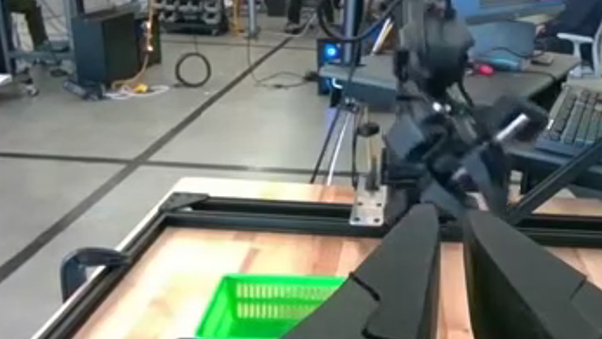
In this photo, of the spot at (x=528, y=202) and the spot at (x=113, y=181), the one closer to the camera is the spot at (x=528, y=202).
Of the spot at (x=98, y=232) and the spot at (x=68, y=94), the more remote from the camera is the spot at (x=68, y=94).
The spot at (x=243, y=223) appears at a camera distance of 79 cm.
Between the spot at (x=92, y=228) and the spot at (x=65, y=261), the one that lies farther from the camera is the spot at (x=92, y=228).
A straight line from the spot at (x=113, y=181) to the spot at (x=528, y=202) would be 172 cm long.
Between the spot at (x=243, y=223) and the spot at (x=98, y=232), the distance is 120 cm.
